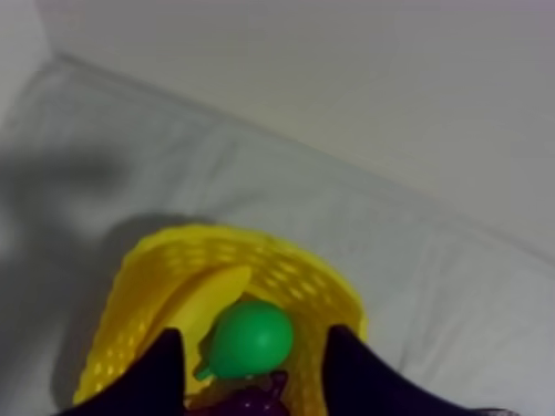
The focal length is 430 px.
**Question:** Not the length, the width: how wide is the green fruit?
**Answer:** I'd put it at 7.0 centimetres.

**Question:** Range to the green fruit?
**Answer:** 34.5 centimetres.

